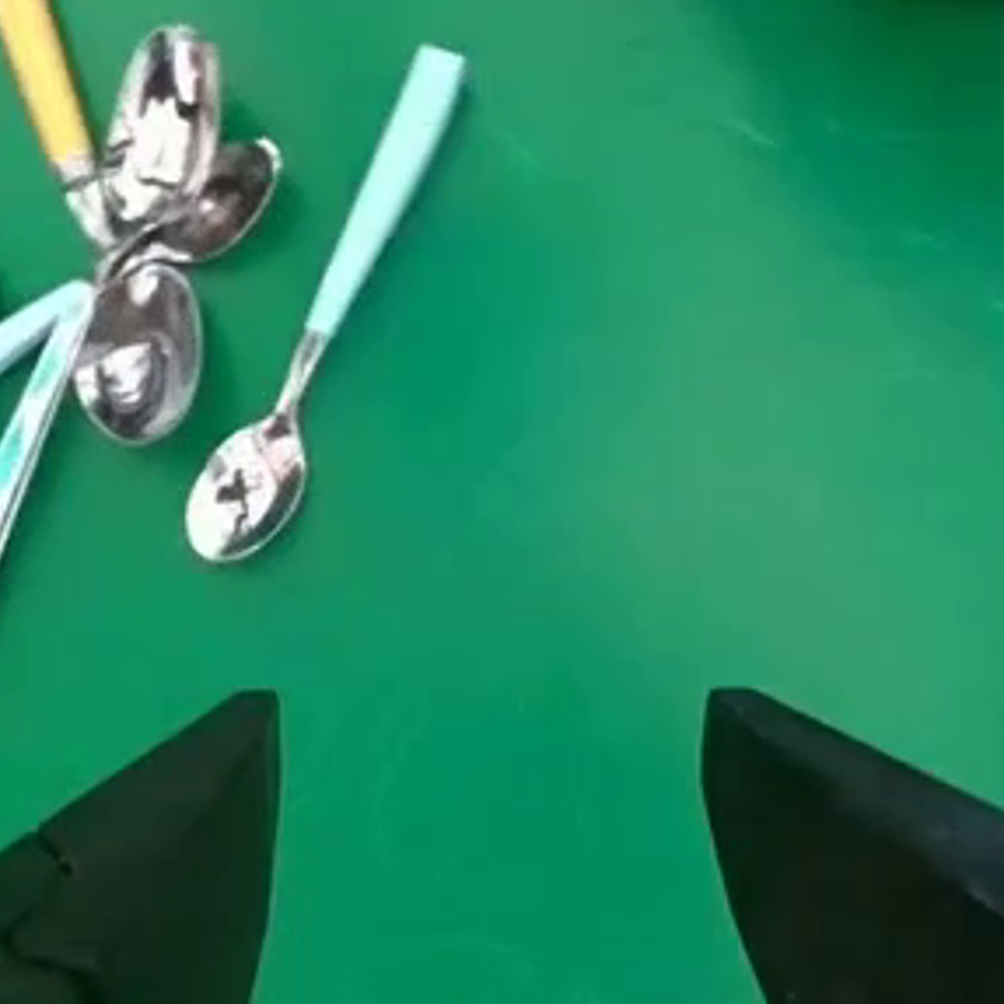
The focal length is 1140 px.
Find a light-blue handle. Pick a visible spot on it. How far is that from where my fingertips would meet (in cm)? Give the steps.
Where the fingertips would meet: at (488, 732), depth ≈ 10.9 cm
Light-blue handle: at (439, 71), depth ≈ 31.6 cm
Ahead = object depth - fingertip depth = 31.6 - 10.9 = 20.7 cm
Right of the fingertips ≈ 0.6 cm
Down from the fingertips ≈ -14.9 cm
Distance = √(ahead² + right² + down²) = √(20.7² + 0.6² + (-14.9)²) = 25.5 cm
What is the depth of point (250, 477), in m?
0.31
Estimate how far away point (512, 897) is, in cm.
29.4
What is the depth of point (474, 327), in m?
0.32
